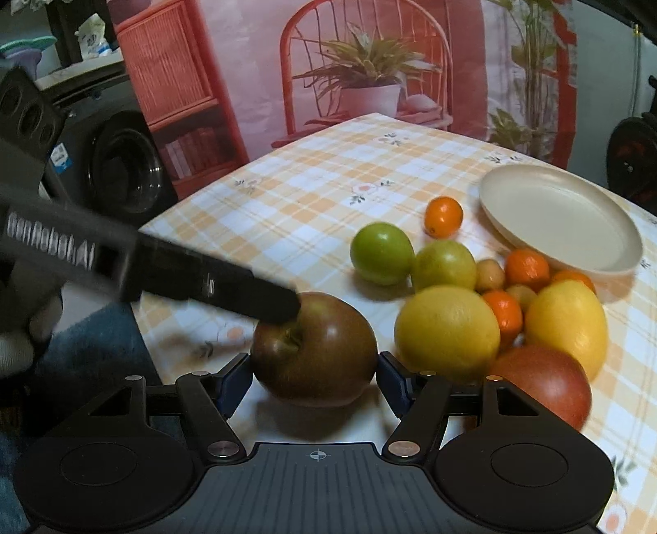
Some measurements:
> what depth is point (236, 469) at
52 mm.
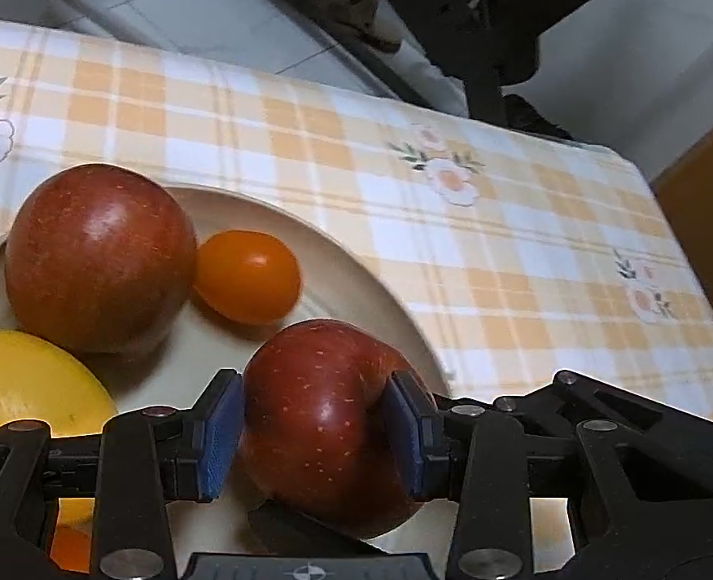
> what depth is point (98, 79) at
271 mm.
